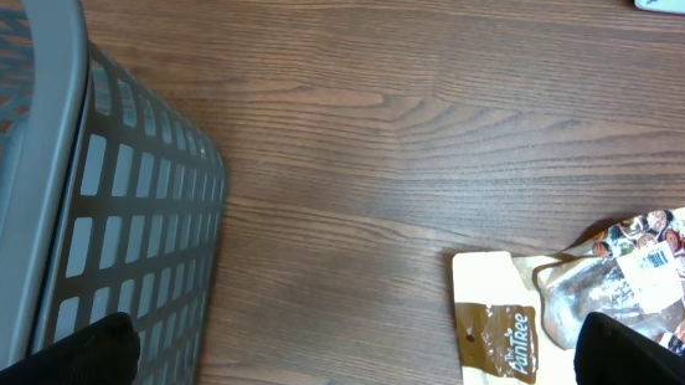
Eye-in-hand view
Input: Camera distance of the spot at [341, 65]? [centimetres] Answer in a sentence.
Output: From where the picture was taken, the spot at [341, 65] is about 41.0 cm away.
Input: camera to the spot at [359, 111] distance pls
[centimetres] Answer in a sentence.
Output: The spot at [359, 111] is at a depth of 40.5 cm.
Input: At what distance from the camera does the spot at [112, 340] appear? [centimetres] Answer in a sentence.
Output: In this image, the depth of the spot at [112, 340] is roughly 8.5 cm.
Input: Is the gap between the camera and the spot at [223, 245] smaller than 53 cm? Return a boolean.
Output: True
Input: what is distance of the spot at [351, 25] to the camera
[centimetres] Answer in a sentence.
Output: The estimated depth of the spot at [351, 25] from the camera is 41.1 cm.
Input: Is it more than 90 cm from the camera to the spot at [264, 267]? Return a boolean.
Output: False
